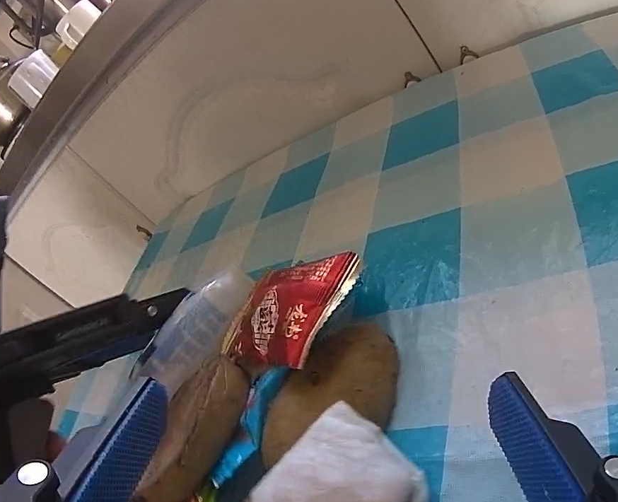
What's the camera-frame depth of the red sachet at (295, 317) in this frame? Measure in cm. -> Close to 17.4 cm.
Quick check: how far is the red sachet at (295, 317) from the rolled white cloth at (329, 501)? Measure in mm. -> The distance is about 80 mm.
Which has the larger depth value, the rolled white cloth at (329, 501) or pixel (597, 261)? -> I'd go with pixel (597, 261).
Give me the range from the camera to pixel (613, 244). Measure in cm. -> The camera is 13.8 cm from pixel (613, 244).
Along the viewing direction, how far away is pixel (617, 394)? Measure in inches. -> It's about 4.1 in away.
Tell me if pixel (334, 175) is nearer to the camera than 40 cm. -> yep
